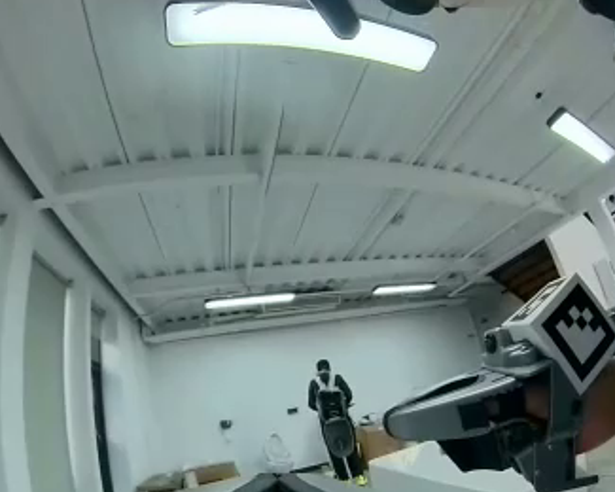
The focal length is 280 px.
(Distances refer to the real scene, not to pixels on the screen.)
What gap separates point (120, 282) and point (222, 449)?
2.809 metres

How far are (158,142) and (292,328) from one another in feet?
11.586

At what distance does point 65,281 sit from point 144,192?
1.123 m

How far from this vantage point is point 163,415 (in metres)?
3.329

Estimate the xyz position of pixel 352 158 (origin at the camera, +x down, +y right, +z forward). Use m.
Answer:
(-0.695, 0.356, 2.335)

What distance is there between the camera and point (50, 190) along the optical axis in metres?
1.461

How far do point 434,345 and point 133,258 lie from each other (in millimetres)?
5144

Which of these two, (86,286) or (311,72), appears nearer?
(311,72)

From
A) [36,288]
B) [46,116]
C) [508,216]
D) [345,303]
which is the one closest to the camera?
[46,116]

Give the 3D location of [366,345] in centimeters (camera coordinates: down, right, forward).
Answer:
(166.0, 104.5, 470.9)

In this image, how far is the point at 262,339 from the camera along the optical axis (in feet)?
14.189

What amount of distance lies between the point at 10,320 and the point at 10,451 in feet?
2.362

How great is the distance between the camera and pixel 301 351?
439.7 centimetres

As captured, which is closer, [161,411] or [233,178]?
[233,178]

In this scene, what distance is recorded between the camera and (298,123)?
1947 millimetres

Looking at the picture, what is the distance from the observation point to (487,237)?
13.408ft

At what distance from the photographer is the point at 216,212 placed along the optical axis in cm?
250.1

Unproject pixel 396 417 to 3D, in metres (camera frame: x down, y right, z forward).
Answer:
(0.135, 0.078, 0.203)

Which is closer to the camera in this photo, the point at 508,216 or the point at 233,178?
the point at 233,178

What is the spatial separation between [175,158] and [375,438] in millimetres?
3845

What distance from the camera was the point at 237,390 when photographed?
3.829 m

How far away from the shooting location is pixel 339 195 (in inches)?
106.86

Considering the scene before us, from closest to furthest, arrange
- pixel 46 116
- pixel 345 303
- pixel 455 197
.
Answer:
pixel 46 116, pixel 455 197, pixel 345 303
